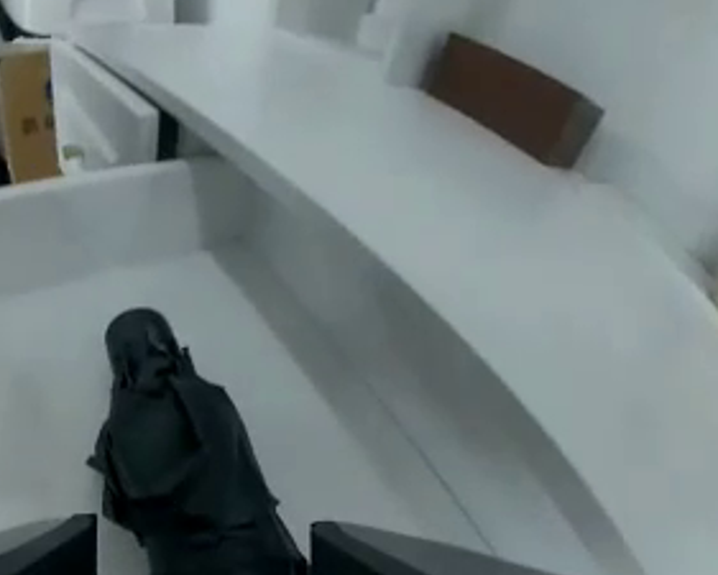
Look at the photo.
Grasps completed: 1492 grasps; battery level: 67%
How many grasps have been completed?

1492 grasps have been completed.

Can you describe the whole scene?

A dark, folded bundle that looks like a closed umbrella lies in an open white drawer or tray, with the gripper's dark fingertips at the bottom edge. Beside it is a white surface with a brown block-shaped object on it. A cardboard-coloured item and some white furniture can be seen at the upper left.

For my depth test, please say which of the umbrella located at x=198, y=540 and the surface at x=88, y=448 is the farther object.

The surface at x=88, y=448 is more distant.

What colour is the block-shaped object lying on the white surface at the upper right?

Reddish brown

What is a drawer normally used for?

A drawer is normally used for storing things and keeping them out of the way.

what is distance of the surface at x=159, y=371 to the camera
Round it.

About 17cm from the camera.

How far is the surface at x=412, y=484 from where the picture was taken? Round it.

I'd say 24cm.

